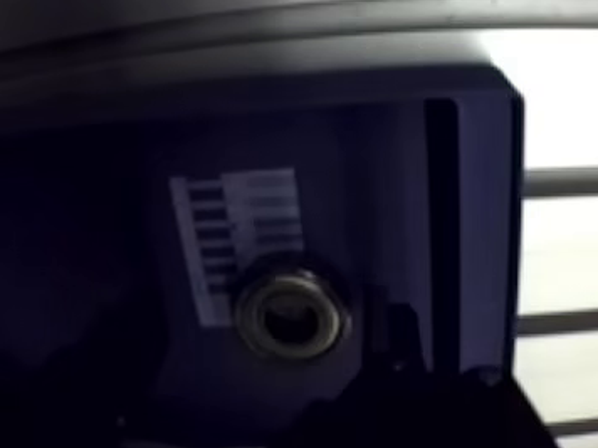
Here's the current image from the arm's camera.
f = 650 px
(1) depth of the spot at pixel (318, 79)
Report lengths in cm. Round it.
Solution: 16 cm.
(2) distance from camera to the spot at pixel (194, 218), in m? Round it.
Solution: 0.18 m.
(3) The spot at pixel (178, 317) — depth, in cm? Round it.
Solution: 20 cm.
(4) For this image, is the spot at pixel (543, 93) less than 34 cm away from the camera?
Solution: Yes.
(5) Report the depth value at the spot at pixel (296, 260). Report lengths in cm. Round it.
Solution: 18 cm.
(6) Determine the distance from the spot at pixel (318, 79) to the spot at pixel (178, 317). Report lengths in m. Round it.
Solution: 0.09 m.
